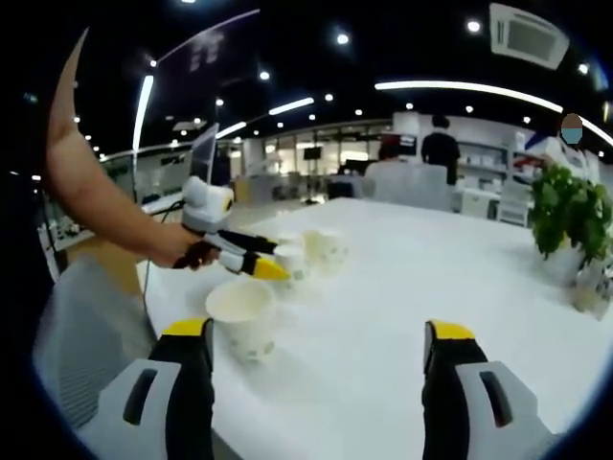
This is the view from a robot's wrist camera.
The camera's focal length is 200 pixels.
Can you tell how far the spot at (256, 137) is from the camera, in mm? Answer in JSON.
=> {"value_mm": 5289}
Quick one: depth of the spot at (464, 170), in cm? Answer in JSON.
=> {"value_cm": 367.3}
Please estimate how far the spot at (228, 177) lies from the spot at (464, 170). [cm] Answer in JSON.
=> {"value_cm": 634.3}
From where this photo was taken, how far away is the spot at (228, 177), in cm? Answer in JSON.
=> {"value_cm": 549.1}
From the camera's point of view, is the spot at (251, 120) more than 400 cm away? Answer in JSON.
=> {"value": true}
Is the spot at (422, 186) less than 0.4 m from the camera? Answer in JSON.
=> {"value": false}
